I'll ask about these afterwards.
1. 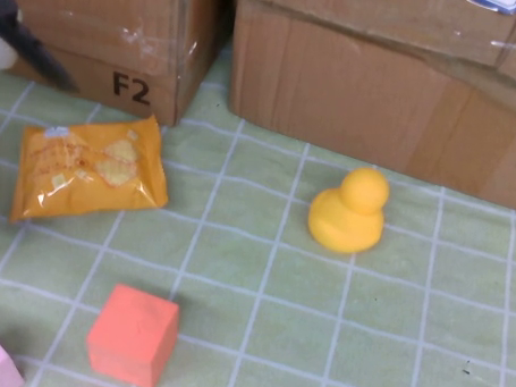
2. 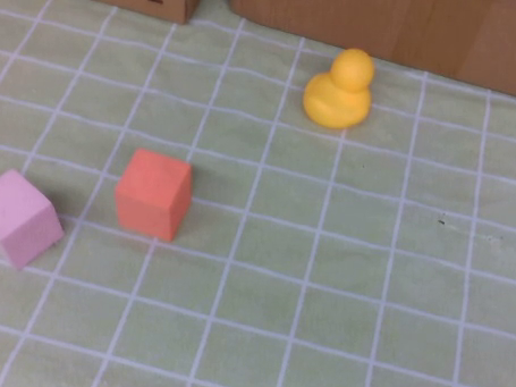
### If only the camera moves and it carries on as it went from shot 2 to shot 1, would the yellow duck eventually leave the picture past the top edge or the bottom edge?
the bottom edge

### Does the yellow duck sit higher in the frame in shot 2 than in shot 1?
yes

